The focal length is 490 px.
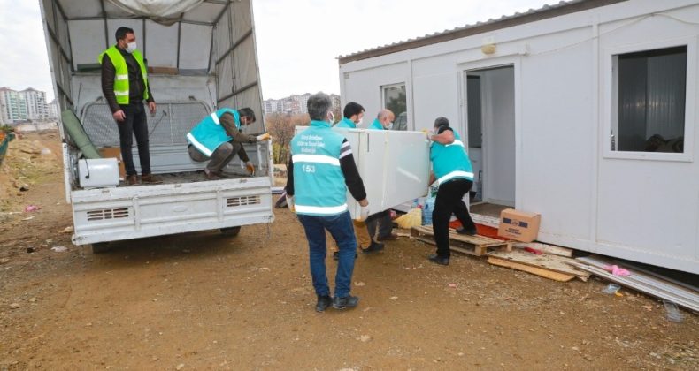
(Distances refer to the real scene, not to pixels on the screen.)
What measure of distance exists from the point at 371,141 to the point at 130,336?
266 centimetres

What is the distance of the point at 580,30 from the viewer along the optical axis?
18.1 ft

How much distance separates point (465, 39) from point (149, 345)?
5463 mm

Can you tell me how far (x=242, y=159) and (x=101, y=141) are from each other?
95.5 inches

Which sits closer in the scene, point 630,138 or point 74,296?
point 74,296

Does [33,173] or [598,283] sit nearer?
[598,283]

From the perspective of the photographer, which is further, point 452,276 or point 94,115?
point 94,115

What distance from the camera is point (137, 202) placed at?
18.2 ft

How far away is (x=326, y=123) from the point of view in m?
4.16

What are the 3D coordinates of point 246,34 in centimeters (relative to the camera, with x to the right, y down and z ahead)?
(-144, -213, 680)

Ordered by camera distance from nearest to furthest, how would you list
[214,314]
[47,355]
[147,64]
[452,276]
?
1. [47,355]
2. [214,314]
3. [452,276]
4. [147,64]

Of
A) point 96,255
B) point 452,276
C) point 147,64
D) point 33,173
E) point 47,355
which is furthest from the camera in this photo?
point 33,173

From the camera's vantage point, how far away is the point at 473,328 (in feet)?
13.2

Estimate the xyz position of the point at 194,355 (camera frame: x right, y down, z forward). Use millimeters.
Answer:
(-1155, 1267, 3613)

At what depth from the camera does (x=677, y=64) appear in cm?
623

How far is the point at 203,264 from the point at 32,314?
1910mm

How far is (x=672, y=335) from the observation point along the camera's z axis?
3928 millimetres

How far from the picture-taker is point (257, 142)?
21.3 feet

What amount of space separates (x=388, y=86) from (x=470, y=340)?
5437 millimetres

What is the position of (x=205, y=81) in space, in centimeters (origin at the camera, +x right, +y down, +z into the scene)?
(-247, -179, 835)

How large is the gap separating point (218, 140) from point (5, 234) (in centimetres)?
476

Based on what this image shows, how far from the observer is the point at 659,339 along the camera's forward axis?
3842 millimetres

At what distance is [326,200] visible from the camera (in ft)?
13.2
